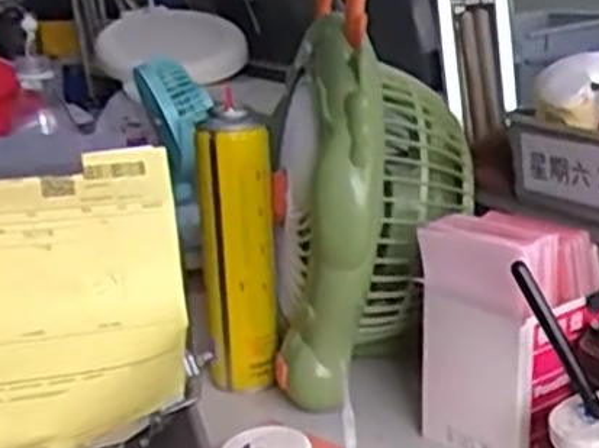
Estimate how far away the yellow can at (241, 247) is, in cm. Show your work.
Endpoints: (230, 106), (246, 392)
True span ~ 20.4 cm
Span in the image = sqrt((246 - 230)**2 + (392 - 106)**2) = 286 px
Focal length ~ 960 px
Depth = focal length * true span / span in the image = 960 * 20.4 / 286 = 68.5 cm
